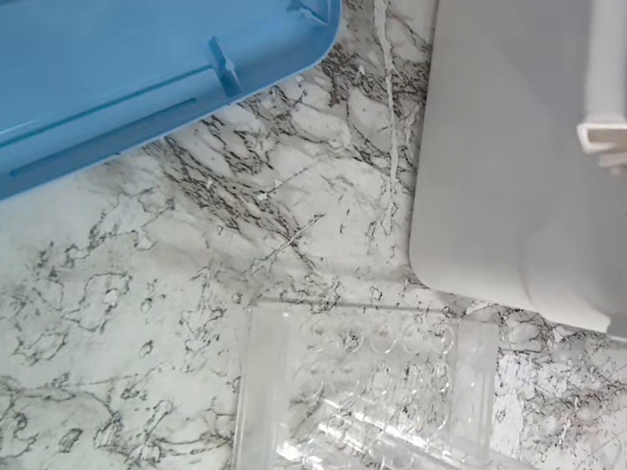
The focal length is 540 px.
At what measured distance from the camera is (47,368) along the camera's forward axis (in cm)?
23.6

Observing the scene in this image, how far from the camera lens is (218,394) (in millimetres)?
263

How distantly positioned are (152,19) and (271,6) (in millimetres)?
54

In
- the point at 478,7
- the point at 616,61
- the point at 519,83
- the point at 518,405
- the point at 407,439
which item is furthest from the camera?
the point at 518,405

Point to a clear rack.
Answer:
[364, 396]

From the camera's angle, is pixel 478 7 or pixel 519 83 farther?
pixel 478 7

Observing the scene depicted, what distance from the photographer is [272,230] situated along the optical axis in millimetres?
275

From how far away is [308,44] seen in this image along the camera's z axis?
10.79 inches

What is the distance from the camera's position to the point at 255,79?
262mm

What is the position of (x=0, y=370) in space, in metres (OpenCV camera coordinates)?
(-0.109, 0.047, 0.231)

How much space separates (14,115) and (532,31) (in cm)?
20.4

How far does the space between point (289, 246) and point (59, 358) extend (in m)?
0.102

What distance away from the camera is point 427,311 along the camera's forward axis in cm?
31.5

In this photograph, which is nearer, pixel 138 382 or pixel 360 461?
pixel 138 382

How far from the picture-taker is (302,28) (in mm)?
276

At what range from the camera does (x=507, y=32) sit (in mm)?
241

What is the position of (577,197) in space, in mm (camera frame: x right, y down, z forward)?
(99, -13, 185)

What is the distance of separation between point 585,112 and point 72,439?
223mm
